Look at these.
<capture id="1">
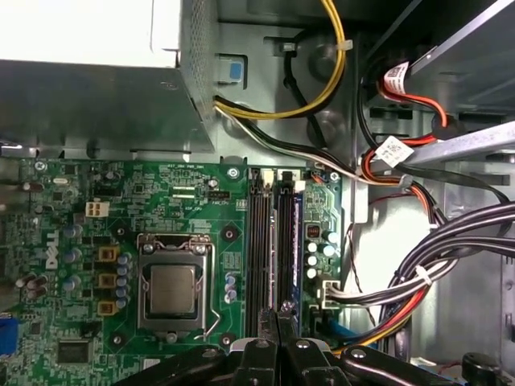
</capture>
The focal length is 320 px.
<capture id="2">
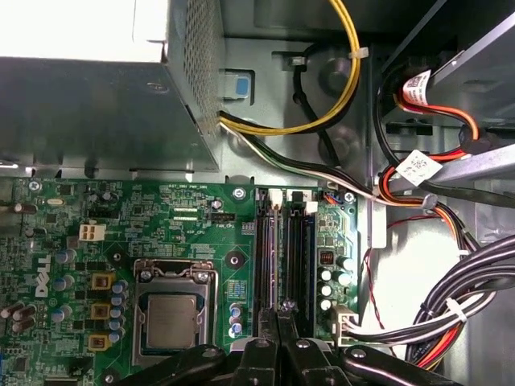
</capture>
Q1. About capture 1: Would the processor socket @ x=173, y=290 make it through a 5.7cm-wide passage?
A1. Yes.

